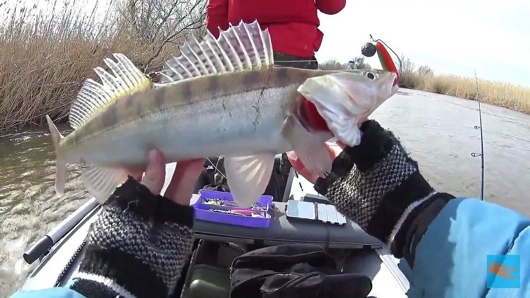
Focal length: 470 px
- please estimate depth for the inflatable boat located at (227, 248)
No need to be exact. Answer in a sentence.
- The depth of the inflatable boat located at (227, 248) is 165cm.
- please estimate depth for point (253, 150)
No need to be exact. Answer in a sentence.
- The depth of point (253, 150) is 100cm.
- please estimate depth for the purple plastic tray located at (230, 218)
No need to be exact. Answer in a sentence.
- The depth of the purple plastic tray located at (230, 218) is 157cm.
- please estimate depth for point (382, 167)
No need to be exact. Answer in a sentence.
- The depth of point (382, 167) is 101cm.
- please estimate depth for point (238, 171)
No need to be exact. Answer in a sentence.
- The depth of point (238, 171) is 103cm.
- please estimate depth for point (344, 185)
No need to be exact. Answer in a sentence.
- The depth of point (344, 185) is 106cm.
